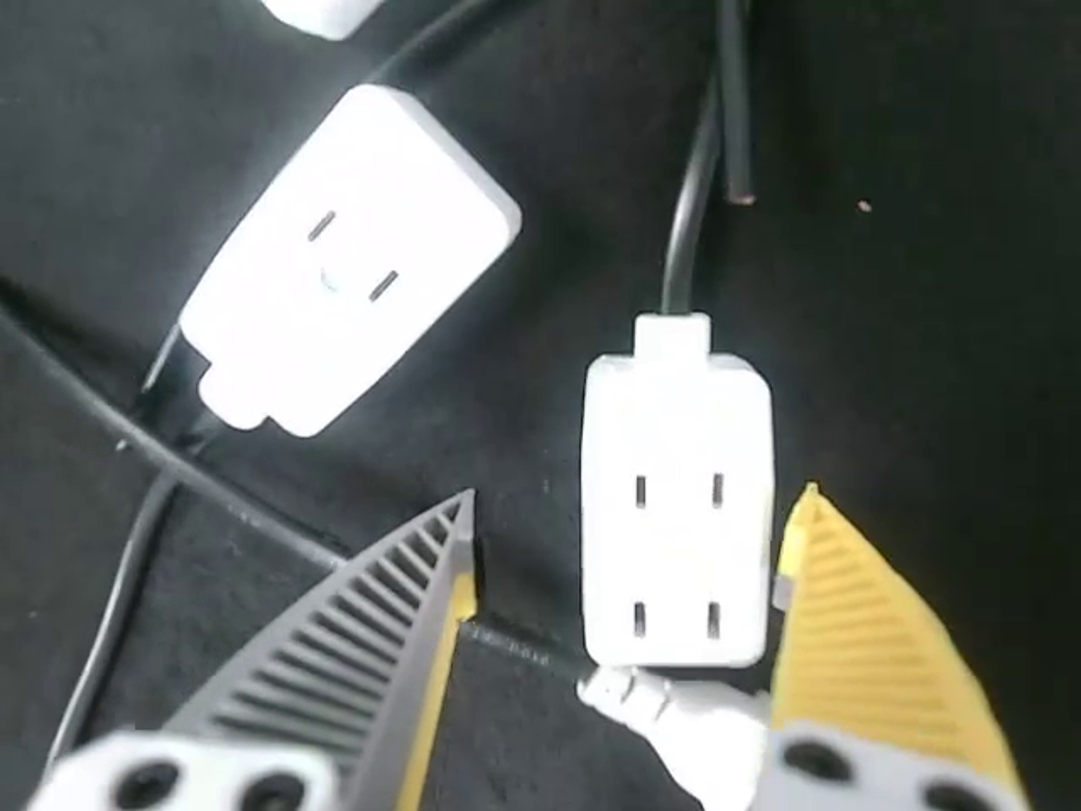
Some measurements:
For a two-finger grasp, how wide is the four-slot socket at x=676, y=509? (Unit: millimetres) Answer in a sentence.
The real-world width of the four-slot socket at x=676, y=509 is close to 28 mm.
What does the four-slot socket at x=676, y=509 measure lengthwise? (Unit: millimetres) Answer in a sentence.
Based on the photo, the length of the four-slot socket at x=676, y=509 is estimated at 55 mm.
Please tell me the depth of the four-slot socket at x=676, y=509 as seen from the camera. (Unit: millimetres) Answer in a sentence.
The four-slot socket at x=676, y=509 lies at roughly 115 mm from the camera.
